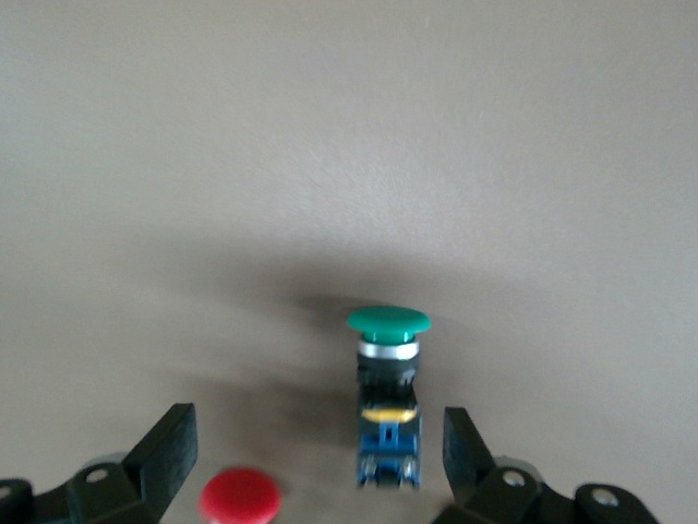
The distance between the lens and the red-capped button near <241, 498> is 20.5 cm.
The actual distance between the spot at <492, 213> and the red-capped button near <241, 498> is close to 18.8 cm.
Measured from the camera, the closer of the spot at <123, 496> and the spot at <177, 84> is the spot at <123, 496>.
Measured from the camera, the spot at <668, 285> is 21.2 cm away.
